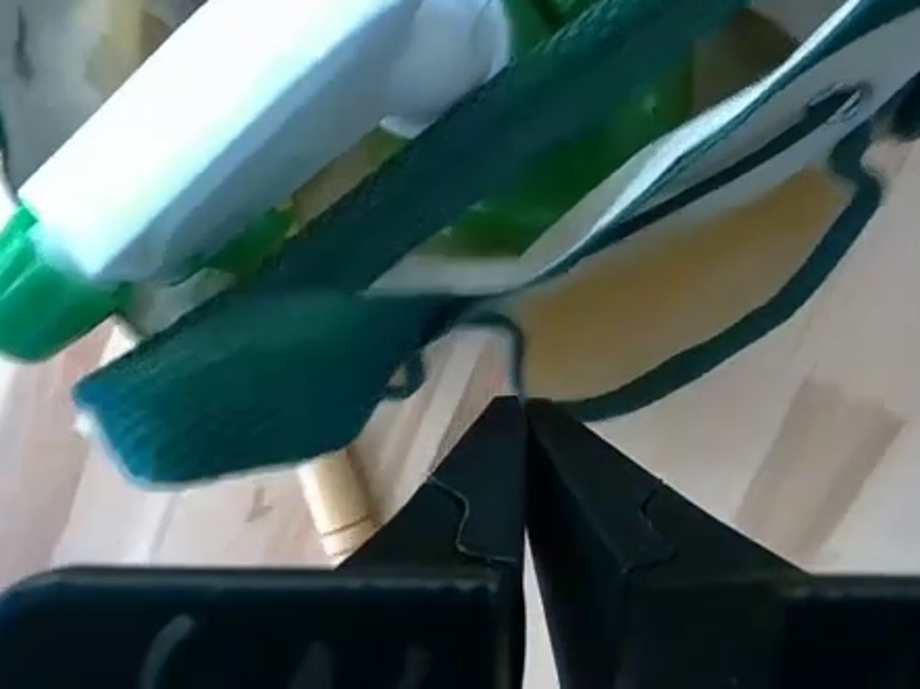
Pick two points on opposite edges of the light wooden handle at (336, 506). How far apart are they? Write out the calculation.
True size ≈ 1.9 cm
Edge pixels: (313, 515), (367, 495)
Size in the image = √((367 − 313)² + (515 − 495)²) = 58 px
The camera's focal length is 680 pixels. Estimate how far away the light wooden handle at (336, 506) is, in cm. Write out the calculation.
Depth = focal length × true size ÷ size in the image = 680 × 1.9 ÷ 58 = 22.3 cm
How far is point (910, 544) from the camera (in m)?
0.20
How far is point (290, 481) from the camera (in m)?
0.24
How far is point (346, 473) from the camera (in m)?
0.23
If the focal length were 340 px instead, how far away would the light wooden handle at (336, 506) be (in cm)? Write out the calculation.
Depth = focal length × true size ÷ size in the image = 340 × 1.9 ÷ 58 = 11.1 cm
